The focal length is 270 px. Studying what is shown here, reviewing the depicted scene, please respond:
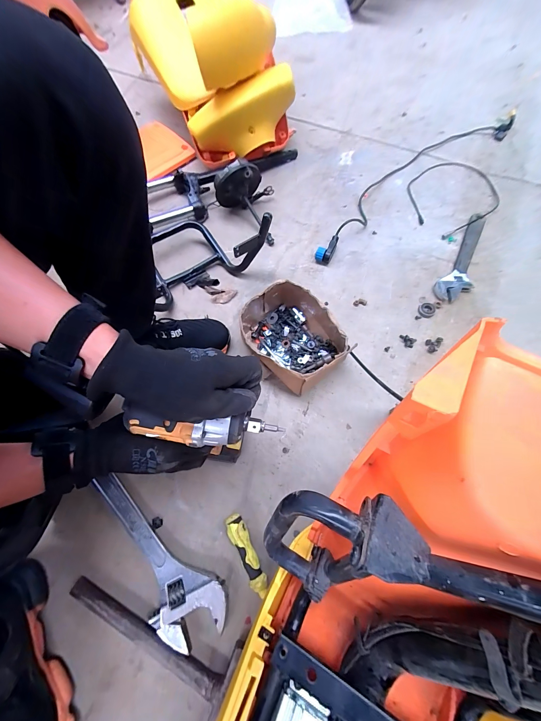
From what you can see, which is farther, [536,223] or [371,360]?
[536,223]

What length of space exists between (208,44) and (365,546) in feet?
3.940

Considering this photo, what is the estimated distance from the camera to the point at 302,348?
0.578 m

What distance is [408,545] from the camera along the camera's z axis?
181 millimetres

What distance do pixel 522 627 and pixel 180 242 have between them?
0.834 m

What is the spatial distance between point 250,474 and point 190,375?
1.075 ft

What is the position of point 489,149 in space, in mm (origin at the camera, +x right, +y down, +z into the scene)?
(659, -637, 818)

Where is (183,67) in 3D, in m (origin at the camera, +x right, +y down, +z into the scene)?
(-0.232, -0.779, 0.721)

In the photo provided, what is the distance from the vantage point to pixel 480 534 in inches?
6.43

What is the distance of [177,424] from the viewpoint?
0.271 m

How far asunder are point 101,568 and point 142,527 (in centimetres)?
8.4

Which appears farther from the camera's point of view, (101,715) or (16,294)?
(101,715)

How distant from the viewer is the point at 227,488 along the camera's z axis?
0.482 meters

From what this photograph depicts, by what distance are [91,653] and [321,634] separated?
338mm

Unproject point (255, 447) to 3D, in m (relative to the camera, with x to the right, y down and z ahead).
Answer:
(-0.029, 0.163, 0.509)

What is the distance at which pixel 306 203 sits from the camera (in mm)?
763

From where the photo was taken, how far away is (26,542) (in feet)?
1.427

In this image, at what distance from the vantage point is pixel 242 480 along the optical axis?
1.602 ft

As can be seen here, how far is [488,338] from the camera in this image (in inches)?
6.41

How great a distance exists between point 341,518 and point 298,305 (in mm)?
470

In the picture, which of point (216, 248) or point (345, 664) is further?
point (216, 248)

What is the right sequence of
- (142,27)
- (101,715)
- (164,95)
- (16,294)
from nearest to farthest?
(16,294) → (101,715) → (142,27) → (164,95)

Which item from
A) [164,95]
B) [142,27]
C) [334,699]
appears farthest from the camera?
[164,95]
